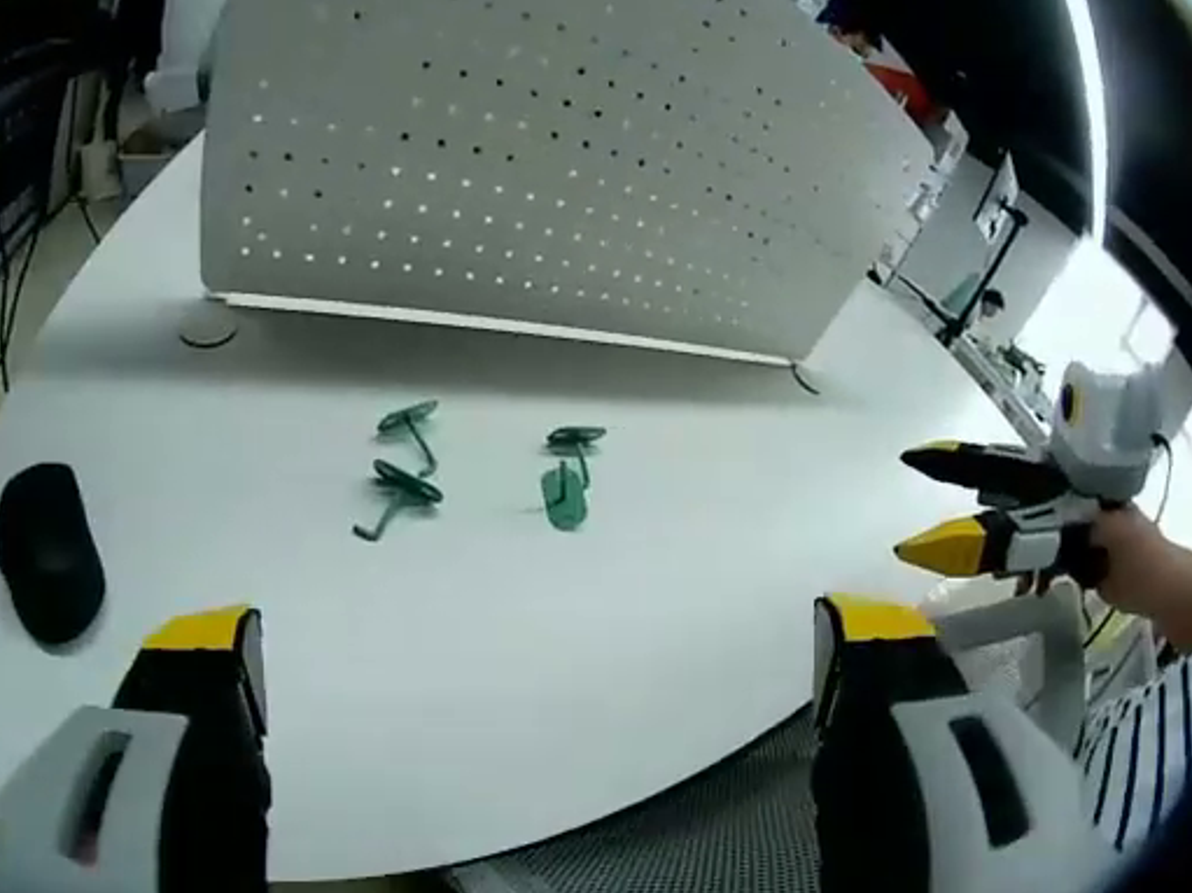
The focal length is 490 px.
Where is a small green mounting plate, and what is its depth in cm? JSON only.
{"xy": [563, 488], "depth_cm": 31.4}
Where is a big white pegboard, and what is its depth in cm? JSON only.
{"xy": [505, 99], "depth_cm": 29.8}
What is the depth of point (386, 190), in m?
0.321
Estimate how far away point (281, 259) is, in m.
0.330
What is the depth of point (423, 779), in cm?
16.1
